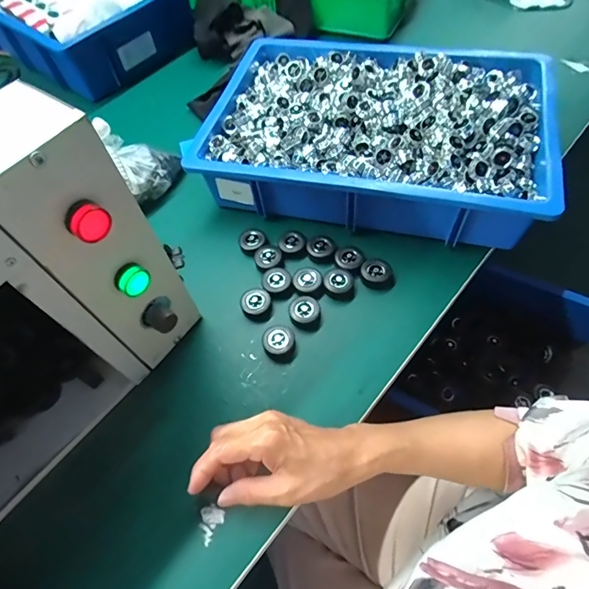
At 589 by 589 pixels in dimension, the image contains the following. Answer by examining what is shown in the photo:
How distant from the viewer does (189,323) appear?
0.476 meters

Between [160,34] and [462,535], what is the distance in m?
0.916

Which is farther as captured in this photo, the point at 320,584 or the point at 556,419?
the point at 320,584

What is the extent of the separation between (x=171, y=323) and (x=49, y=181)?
0.188 meters

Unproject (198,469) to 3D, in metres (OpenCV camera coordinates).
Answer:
(-0.083, 0.152, 0.347)

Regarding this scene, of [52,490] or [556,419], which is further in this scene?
[52,490]

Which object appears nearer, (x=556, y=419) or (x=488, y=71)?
(x=556, y=419)

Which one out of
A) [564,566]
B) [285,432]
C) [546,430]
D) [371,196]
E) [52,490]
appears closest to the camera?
[564,566]

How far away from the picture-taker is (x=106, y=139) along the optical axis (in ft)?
1.820

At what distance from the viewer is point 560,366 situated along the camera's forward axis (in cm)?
65.4

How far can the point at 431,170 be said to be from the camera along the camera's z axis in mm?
479

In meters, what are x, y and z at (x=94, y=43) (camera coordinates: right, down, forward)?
(-0.334, -0.420, 0.672)

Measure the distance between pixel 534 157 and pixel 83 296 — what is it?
0.517m

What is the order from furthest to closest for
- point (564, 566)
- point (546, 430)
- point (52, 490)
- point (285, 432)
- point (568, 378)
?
point (568, 378) → point (52, 490) → point (546, 430) → point (285, 432) → point (564, 566)

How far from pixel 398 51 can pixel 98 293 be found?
0.527 m

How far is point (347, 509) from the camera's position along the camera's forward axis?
1.643ft

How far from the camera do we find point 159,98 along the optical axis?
851 millimetres

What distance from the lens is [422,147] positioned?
490mm

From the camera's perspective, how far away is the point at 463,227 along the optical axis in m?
0.477

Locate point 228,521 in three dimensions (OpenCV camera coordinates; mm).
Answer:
(-62, 215, 380)

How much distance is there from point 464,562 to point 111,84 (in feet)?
2.848

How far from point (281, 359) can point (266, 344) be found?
0.079 feet

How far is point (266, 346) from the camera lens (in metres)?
0.455
